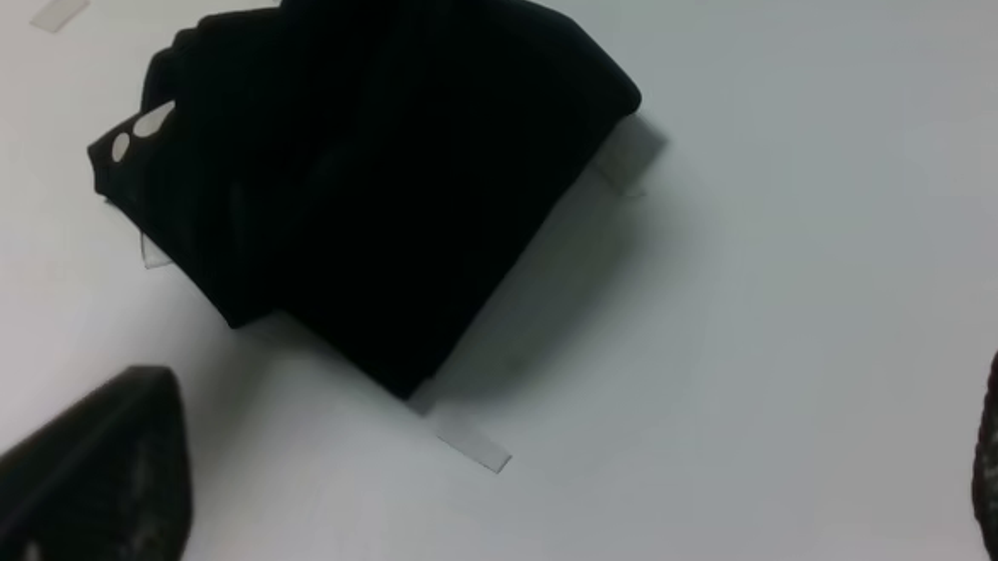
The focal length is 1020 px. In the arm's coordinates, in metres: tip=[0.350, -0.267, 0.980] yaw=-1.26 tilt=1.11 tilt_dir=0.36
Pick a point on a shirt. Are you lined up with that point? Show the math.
Shirt: pixel (377, 118)
Spot straight below the gripper: below the image
Offset right in the image ≈ -0.097 m
Offset up in the image ≈ 0.263 m
Image right, in the arm's axes = (cos(yaw), sin(yaw)) = (cos(-1.26), sin(-1.26)) = (0.306, -0.952)
Image up, in the arm's axes = (-sin(yaw), cos(yaw)) = (0.952, 0.306)
Move = offset right × image right + offset up × image up = -0.097 × (0.306, -0.952) + 0.263 × (0.952, 0.306) = (0.221, 0.173) m
New position = tip + move = (0.350, -0.267) + (0.221, 0.173) = (0.571, -0.094) m
Length of the move = √(0.221² + 0.173²) = 0.281 m
Lined up (within 0.02 m)? 0.281 ≥ 0.02, so no
